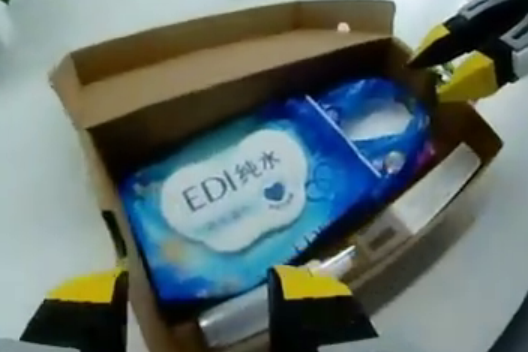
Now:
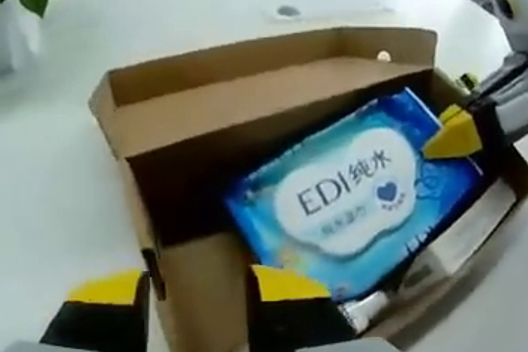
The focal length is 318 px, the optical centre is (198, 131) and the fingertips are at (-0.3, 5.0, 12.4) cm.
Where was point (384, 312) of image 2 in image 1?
[352, 273]
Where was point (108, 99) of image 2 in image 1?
[72, 77]
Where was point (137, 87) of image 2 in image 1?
[100, 65]
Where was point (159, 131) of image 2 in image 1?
[120, 102]
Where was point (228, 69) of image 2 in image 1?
[188, 44]
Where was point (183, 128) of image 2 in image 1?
[143, 98]
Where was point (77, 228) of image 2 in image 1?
[47, 204]
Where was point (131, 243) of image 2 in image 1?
[92, 207]
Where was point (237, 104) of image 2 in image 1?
[196, 75]
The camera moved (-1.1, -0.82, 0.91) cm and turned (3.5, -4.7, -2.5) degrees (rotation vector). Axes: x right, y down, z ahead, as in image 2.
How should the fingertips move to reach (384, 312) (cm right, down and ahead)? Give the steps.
In image 1: (352, 273)
Lens distortion: too large to triangulate
Estimated depth: about 16.7 cm
Right of the camera: about 13.0 cm
Down from the camera: about 12.7 cm
From the fingertips = (right, down, depth) - fingertips = (13.0, 12.7, 16.7) - (-0.3, 5.0, 12.4) = (13.3, 7.7, 4.3) cm
Would closing now pinch that exact spot? no
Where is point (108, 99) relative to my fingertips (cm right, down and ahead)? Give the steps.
In image 1: (72, 77)
Lens distortion: small
With the camera's turn undone = (72, 77) rotated by (-3.5, 4.7, 2.5) degrees = (104, 93)
Disparity in y = 93 - 99 = -6 px, too small to triangulate
Estimated depth: about 28.1 cm
Right of the camera: about -8.2 cm
Down from the camera: about -2.9 cm
From the fingertips = (right, down, depth) - fingertips = (-8.2, -2.9, 28.1) - (-0.3, 5.0, 12.4) = (-7.9, -7.9, 15.7) cm
Would closing now pinch that exact spot? no
